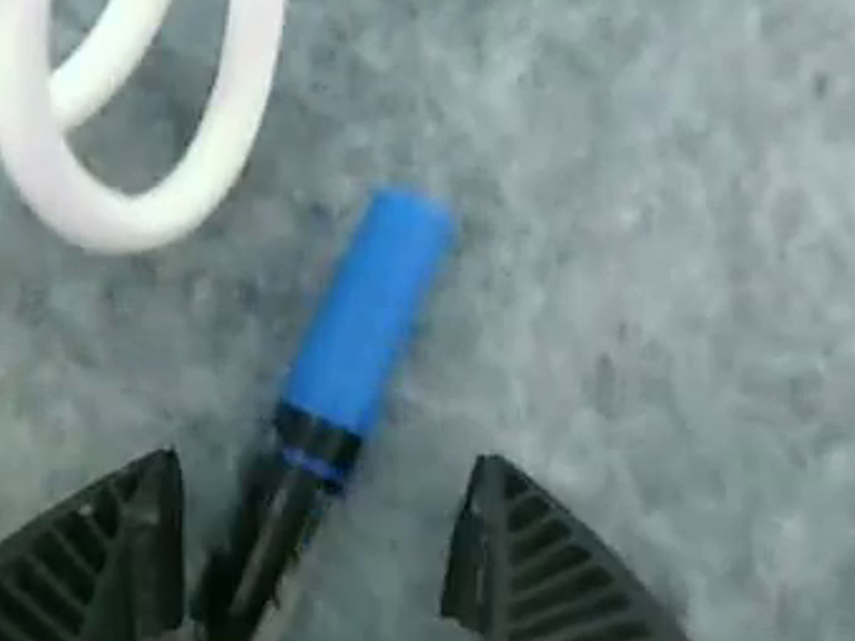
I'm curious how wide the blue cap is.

1.0cm.

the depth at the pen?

12.1cm.

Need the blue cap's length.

2.7cm.

